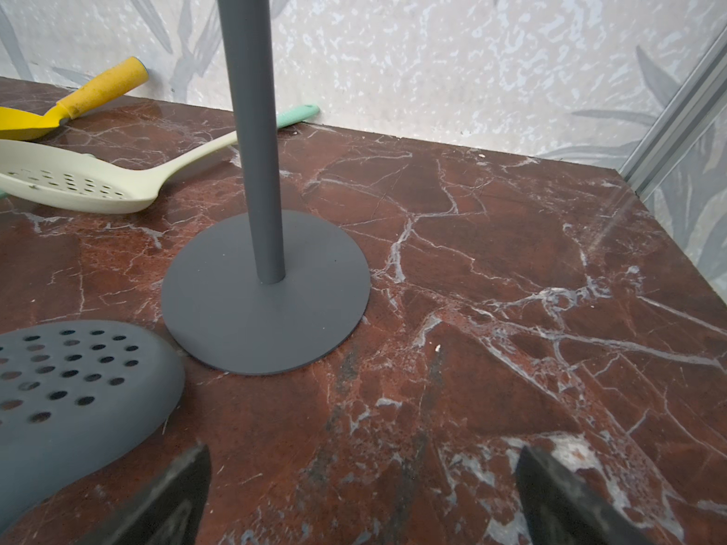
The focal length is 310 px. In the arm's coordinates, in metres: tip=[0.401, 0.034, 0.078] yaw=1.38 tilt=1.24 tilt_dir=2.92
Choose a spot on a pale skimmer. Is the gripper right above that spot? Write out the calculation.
Pale skimmer: pixel (65, 178)
Going straight down, the gripper lands at: (348, 510)
Offset right in the picture ~ -0.226 m
Offset up in the picture ~ 0.186 m
Picture right, in the arm's axes = (cos(yaw), sin(yaw)) = (cos(1.38), sin(1.38)) = (0.190, 0.982)
Picture up, in the arm's axes = (-sin(yaw), cos(yaw)) = (-0.982, 0.190)
Move = offset right * picture right + offset up * picture up = -0.226 * (0.190, 0.982) + 0.186 * (-0.982, 0.190) = (-0.226, -0.187) m
Target = tip + move = (0.401, 0.034) + (-0.226, -0.187) = (0.175, -0.153) m
Length of the move = sqrt((-0.226)**2 + (-0.187)**2) = 0.293 m
Lined up (within 0.02 m)? 0.293 >= 0.02, so no
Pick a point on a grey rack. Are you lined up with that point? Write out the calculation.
Grey rack: pixel (263, 289)
Going straight down, the gripper lands at: (348, 510)
Offset right in the picture ~ -0.063 m
Offset up in the picture ~ 0.113 m
Picture right, in the arm's axes = (cos(yaw), sin(yaw)) = (cos(1.38), sin(1.38)) = (0.190, 0.982)
Picture up, in the arm's axes = (-sin(yaw), cos(yaw)) = (-0.982, 0.190)
Move = offset right * picture right + offset up * picture up = -0.063 * (0.190, 0.982) + 0.113 * (-0.982, 0.190) = (-0.123, -0.040) m
Target = tip + move = (0.401, 0.034) + (-0.123, -0.040) = (0.278, -0.006) m
Length of the move = sqrt((-0.123)**2 + (-0.040)**2) = 0.129 m
Lined up (within 0.02 m)? 0.129 >= 0.02, so no
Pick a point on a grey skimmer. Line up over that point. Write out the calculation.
Grey skimmer: pixel (22, 399)
Going straight down, the gripper lands at: (348, 510)
Offset right in the picture ~ -0.124 m
Offset up in the picture ~ 0.020 m
Picture right, in the arm's axes = (cos(yaw), sin(yaw)) = (cos(1.38), sin(1.38)) = (0.190, 0.982)
Picture up, in the arm's axes = (-sin(yaw), cos(yaw)) = (-0.982, 0.190)
Move = offset right * picture right + offset up * picture up = -0.124 * (0.190, 0.982) + 0.020 * (-0.982, 0.190) = (-0.043, -0.118) m
Target = tip + move = (0.401, 0.034) + (-0.043, -0.118) = (0.358, -0.084) m
Length of the move = sqrt((-0.043)**2 + (-0.118)**2) = 0.126 m
Lined up before moving (within 0.02 m)? 0.126 >= 0.02, so no
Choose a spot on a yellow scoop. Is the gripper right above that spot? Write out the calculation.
Yellow scoop: pixel (22, 120)
Going straight down, the gripper lands at: (348, 510)
Offset right in the picture ~ -0.337 m
Offset up in the picture ~ 0.287 m
Picture right, in the arm's axes = (cos(yaw), sin(yaw)) = (cos(1.38), sin(1.38)) = (0.190, 0.982)
Picture up, in the arm's axes = (-sin(yaw), cos(yaw)) = (-0.982, 0.190)
Move = offset right * picture right + offset up * picture up = -0.337 * (0.190, 0.982) + 0.287 * (-0.982, 0.190) = (-0.346, -0.276) m
Target = tip + move = (0.401, 0.034) + (-0.346, -0.276) = (0.055, -0.242) m
Length of the move = sqrt((-0.346)**2 + (-0.276)**2) = 0.443 m
Lined up (within 0.02 m)? 0.443 >= 0.02, so no
